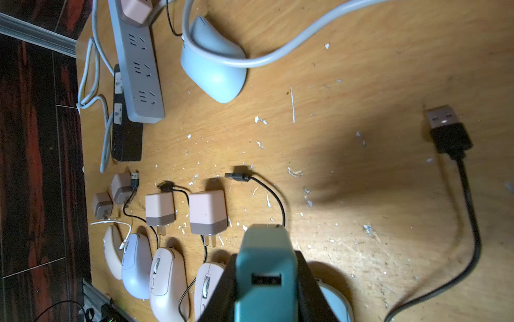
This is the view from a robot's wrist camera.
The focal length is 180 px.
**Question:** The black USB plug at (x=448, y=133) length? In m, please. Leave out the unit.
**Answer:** 0.031

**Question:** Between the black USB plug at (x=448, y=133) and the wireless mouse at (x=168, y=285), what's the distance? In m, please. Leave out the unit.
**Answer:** 0.325

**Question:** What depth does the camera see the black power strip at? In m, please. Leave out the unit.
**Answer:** 0.315

